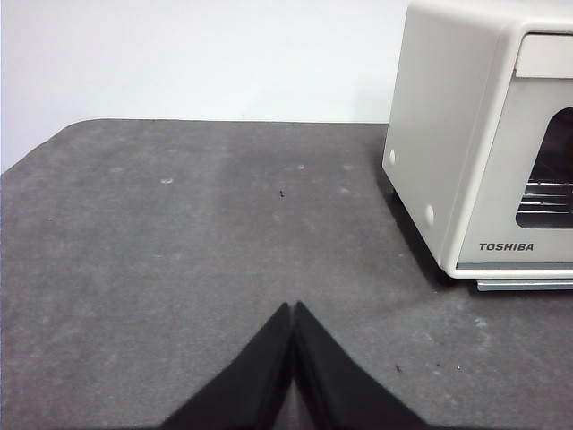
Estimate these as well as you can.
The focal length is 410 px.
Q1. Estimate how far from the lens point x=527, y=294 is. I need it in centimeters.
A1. Approx. 33.8cm

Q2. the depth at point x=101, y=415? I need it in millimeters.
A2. Approx. 234mm

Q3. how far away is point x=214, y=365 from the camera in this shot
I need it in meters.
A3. Approx. 0.266m

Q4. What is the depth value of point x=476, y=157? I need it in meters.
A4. Approx. 0.265m

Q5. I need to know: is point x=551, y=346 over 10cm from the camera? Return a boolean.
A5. True

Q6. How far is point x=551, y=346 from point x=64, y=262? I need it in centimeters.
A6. Approx. 39.0cm

